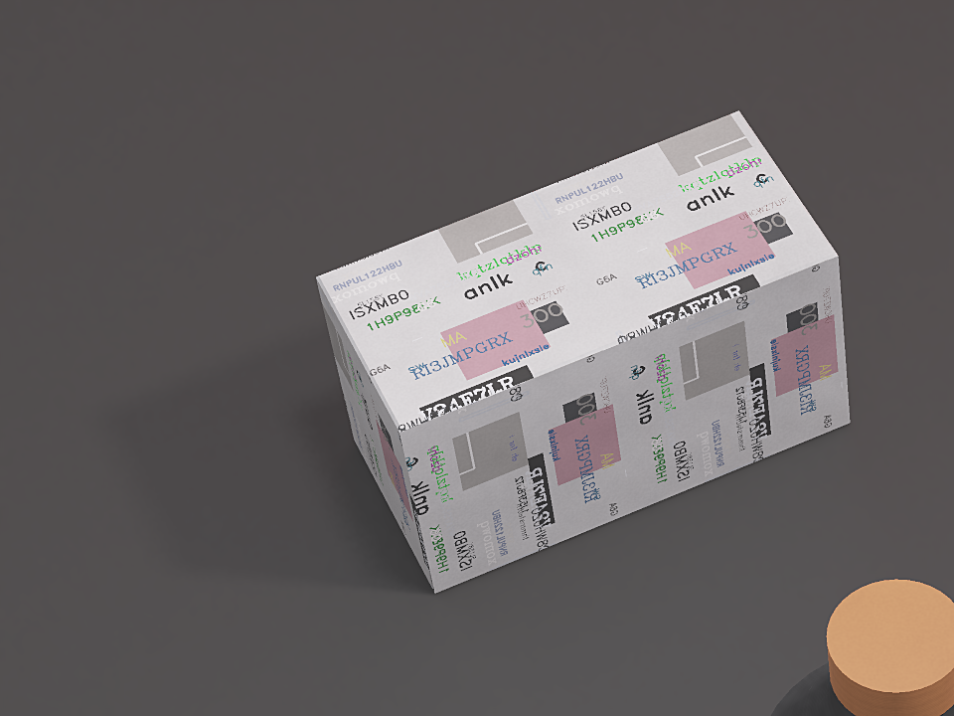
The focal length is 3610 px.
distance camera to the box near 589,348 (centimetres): 96.3
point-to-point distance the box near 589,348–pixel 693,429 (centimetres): 5.4
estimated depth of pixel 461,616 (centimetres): 100.2
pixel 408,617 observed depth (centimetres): 100.4
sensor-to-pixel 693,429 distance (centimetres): 100.1
